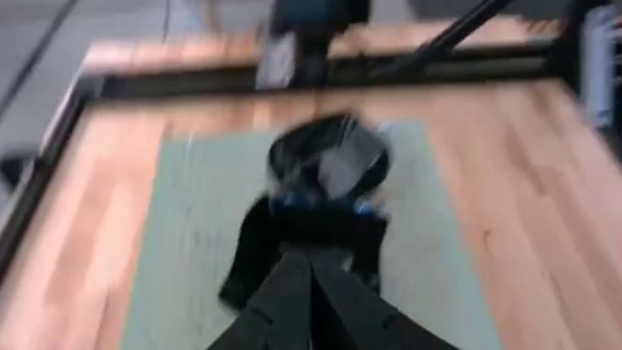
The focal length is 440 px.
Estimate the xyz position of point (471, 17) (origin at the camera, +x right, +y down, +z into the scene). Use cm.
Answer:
(20.8, -20.6, 60.6)

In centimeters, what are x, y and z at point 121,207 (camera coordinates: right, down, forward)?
(-23.5, 4.0, 52.7)

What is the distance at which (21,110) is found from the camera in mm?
1996

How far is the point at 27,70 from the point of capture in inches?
87.64

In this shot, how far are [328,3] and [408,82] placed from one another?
0.173 metres

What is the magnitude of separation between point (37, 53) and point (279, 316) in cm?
280.5

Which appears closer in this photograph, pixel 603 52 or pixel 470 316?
pixel 470 316

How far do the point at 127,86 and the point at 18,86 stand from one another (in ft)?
6.238

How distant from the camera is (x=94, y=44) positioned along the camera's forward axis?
2.393m

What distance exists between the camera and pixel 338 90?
0.673 meters

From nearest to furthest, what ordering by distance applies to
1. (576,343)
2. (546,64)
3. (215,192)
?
(576,343) < (215,192) < (546,64)

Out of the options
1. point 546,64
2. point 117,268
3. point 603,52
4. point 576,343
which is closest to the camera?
point 576,343

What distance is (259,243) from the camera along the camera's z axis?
0.277 meters

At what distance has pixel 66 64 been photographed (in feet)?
7.416

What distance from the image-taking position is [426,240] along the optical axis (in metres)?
0.490

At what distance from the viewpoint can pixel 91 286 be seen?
0.452 meters

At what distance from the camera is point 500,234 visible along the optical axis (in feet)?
1.617

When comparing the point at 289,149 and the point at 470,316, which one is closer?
the point at 289,149

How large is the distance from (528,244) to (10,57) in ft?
8.933

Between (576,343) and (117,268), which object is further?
(117,268)

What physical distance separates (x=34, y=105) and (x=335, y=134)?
7.126ft

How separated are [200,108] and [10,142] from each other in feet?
5.468

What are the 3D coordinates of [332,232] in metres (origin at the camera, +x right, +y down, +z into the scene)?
(0.013, 0.037, 0.287)
